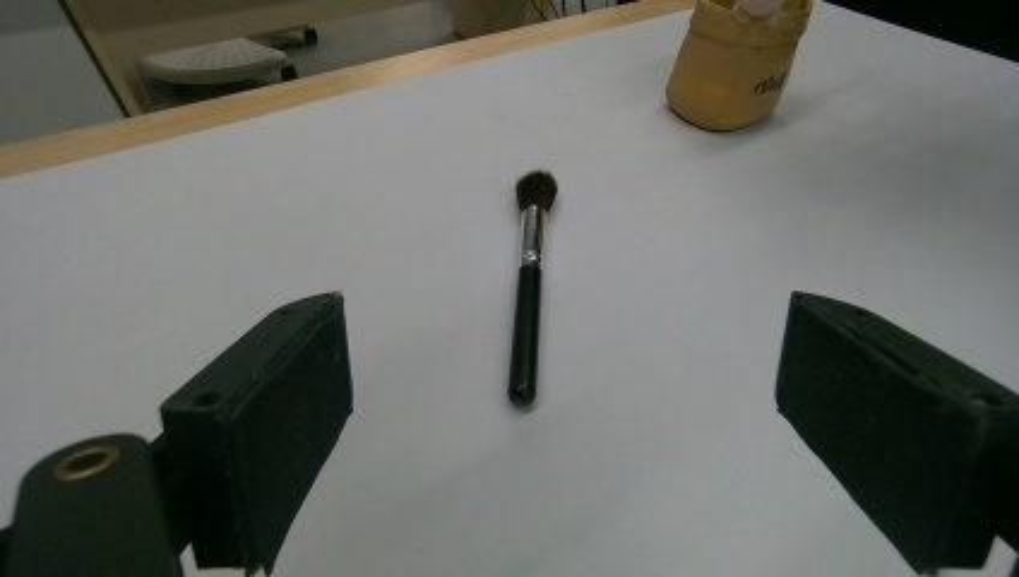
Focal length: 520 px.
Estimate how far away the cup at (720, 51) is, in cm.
34.7
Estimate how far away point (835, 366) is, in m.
0.081
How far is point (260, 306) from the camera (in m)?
0.250
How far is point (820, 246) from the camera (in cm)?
28.5
